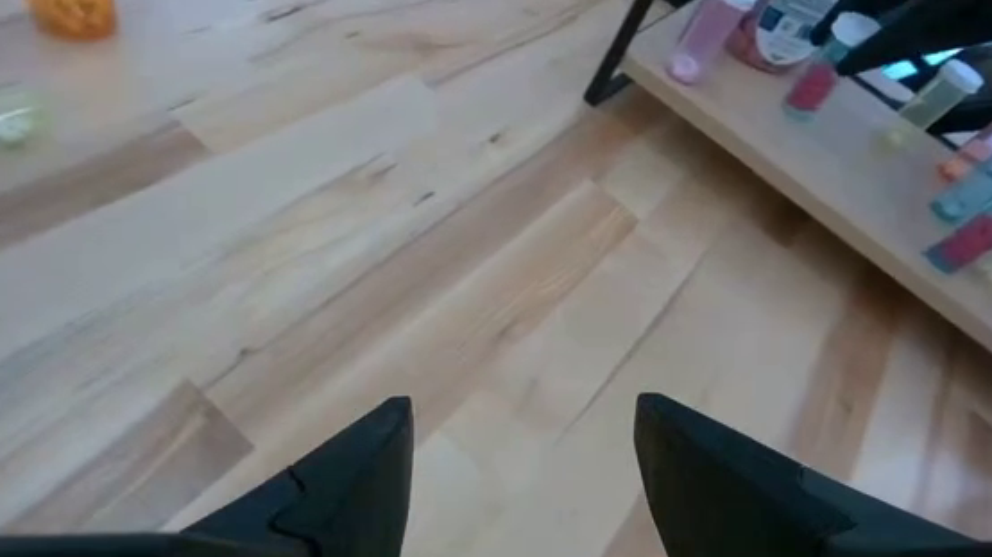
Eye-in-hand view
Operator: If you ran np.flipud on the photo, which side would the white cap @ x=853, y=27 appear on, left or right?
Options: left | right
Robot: right
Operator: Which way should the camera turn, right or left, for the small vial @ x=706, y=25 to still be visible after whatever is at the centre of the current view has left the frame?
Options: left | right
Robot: right
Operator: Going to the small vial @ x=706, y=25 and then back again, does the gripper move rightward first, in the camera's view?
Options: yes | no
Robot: yes
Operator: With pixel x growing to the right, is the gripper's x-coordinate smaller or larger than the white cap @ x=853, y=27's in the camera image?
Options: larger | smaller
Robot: smaller
